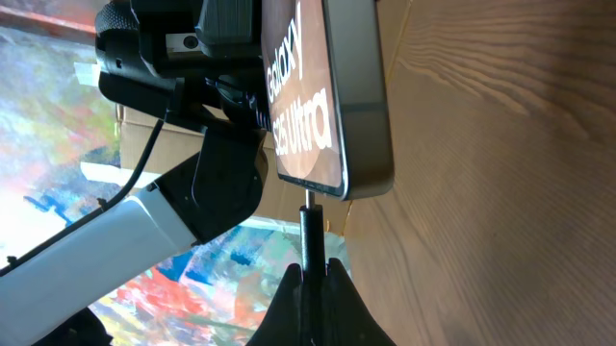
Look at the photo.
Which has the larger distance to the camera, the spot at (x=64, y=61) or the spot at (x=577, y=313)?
spot at (x=64, y=61)
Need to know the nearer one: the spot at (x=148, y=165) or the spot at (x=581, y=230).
spot at (x=581, y=230)
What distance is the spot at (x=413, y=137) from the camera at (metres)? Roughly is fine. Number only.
0.49
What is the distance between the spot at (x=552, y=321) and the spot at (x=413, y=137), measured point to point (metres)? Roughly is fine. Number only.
0.32
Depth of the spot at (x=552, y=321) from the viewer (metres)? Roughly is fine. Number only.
0.20
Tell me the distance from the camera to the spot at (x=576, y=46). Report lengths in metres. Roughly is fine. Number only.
0.23
